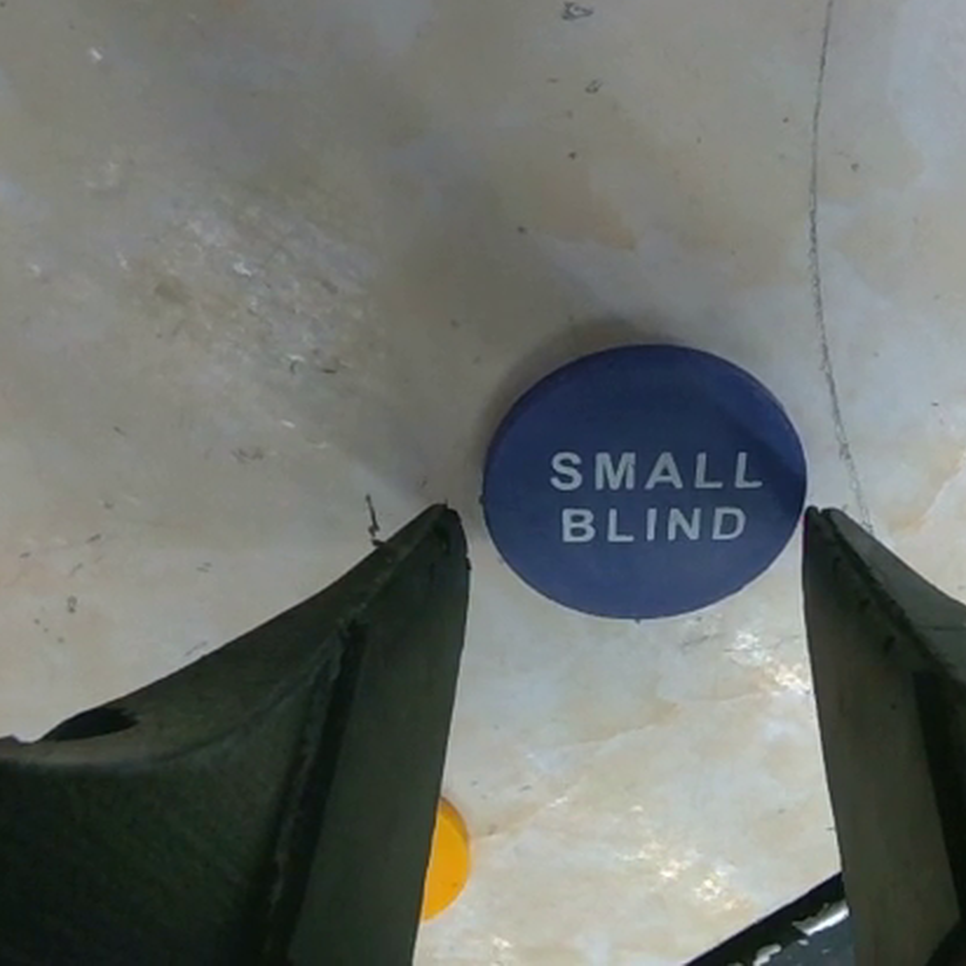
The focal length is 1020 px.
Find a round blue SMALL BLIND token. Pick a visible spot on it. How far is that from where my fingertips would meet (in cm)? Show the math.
Where the fingertips would meet: pixel (633, 535), depth ≈ 14.9 cm
Round blue SMALL BLIND token: pixel (641, 502), depth ≈ 14.4 cm
Forward = object depth − fingertip depth = 14.4 − 14.9 = -0.5 cm
Right of the fingertips ≈ 0.1 cm
Down from the fingertips ≈ -0.5 cm
Straight-line distance = √(forward² + right² + down²) = √((-0.5)² + 0.1² + (-0.5)²) = 0.7 cm
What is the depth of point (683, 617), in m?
0.167
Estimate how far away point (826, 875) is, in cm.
20.8
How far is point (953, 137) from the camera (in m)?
0.127
